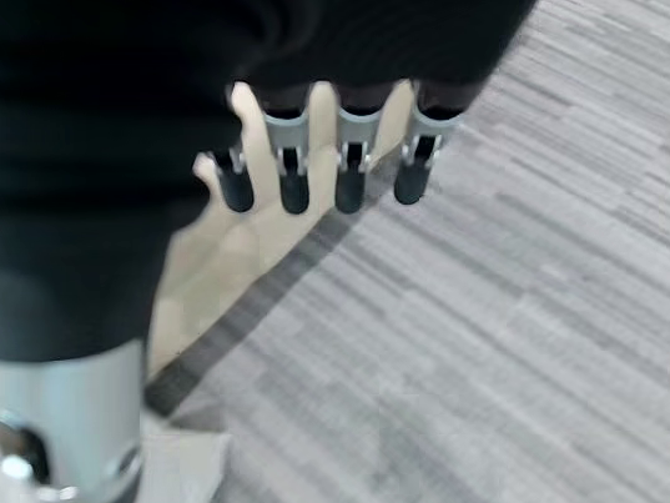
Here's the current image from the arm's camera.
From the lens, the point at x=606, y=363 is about 68 centimeters away.
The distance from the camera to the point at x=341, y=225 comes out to 81 centimeters.
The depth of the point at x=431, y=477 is 57 centimeters.
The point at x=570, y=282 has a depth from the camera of 76 centimeters.
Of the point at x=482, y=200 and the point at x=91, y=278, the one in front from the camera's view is the point at x=91, y=278.
